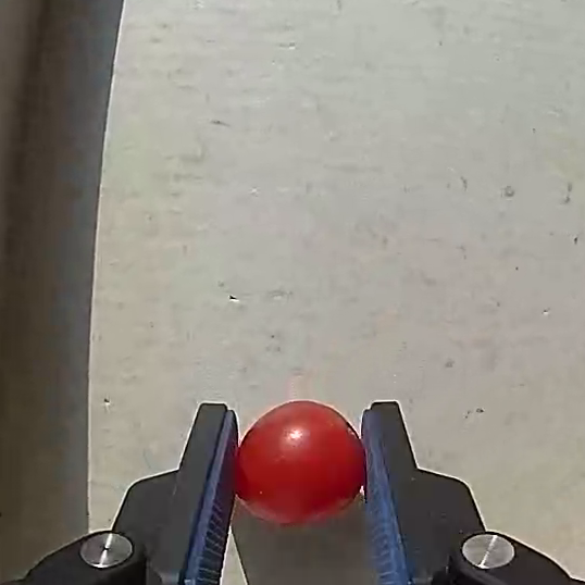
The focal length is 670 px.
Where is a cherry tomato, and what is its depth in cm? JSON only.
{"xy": [302, 457], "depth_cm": 10.9}
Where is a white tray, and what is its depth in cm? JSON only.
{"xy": [411, 15], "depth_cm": 14.4}
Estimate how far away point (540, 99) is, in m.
0.144
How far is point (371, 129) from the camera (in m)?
0.141
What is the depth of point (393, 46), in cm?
14.3
